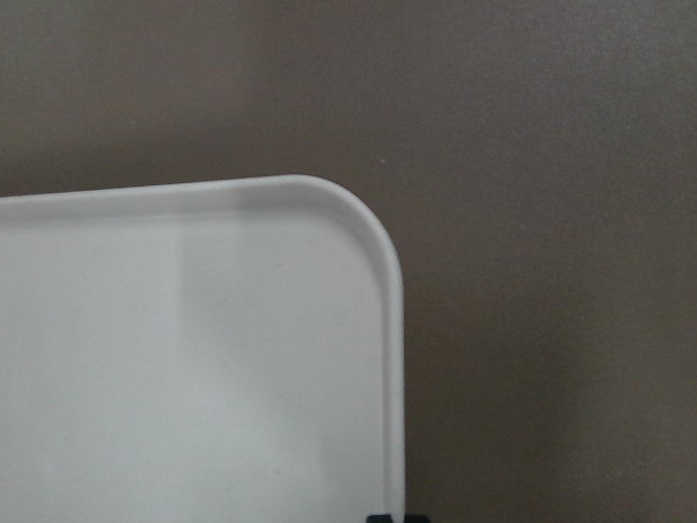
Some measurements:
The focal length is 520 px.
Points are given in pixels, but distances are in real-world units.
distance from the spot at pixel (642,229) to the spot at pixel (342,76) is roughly 134 mm
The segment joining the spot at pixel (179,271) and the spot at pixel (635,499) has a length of 201 mm.
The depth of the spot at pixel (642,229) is 196 mm.
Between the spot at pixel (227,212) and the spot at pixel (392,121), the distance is 79 mm.
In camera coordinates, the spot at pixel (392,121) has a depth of 218 mm.
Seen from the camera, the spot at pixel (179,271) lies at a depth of 218 mm.
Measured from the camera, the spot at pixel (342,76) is 223 mm away.
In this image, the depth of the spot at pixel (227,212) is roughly 217 mm.
